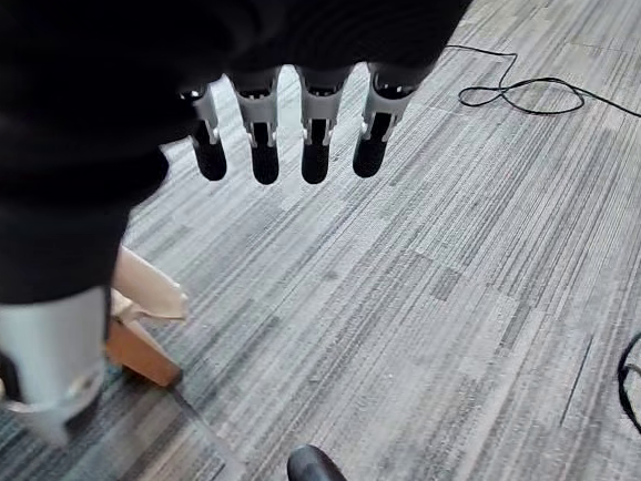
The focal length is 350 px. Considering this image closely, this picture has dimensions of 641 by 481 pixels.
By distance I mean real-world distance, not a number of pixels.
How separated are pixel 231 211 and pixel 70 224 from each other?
0.85 m

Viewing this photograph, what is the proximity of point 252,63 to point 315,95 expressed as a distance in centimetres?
5.8

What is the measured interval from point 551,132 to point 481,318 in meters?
0.64

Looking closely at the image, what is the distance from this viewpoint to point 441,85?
1.20 m

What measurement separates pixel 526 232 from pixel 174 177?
96.7cm

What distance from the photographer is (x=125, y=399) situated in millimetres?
653

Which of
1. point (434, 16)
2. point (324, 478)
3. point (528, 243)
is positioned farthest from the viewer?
point (528, 243)

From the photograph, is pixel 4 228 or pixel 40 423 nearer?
pixel 4 228

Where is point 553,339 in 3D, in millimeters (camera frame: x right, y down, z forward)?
(416, 178, 630)

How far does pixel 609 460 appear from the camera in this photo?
0.51m

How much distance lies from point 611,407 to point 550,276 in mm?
250

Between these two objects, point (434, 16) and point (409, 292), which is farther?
point (409, 292)

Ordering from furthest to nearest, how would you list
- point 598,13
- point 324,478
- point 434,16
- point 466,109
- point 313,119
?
point 598,13
point 466,109
point 324,478
point 313,119
point 434,16

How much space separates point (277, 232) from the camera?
0.88 m

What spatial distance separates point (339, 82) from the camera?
126 millimetres

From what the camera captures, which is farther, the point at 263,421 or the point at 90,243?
the point at 263,421

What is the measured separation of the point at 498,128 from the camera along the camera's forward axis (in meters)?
1.03

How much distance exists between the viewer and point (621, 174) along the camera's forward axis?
0.87 meters

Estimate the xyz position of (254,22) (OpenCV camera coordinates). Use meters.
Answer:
(-0.013, -0.043, 0.070)

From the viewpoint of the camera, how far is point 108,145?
102 mm

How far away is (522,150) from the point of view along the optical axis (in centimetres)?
95.9

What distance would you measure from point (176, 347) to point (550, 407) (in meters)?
0.69

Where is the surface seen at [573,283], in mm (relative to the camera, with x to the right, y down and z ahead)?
(496, 85, 697)
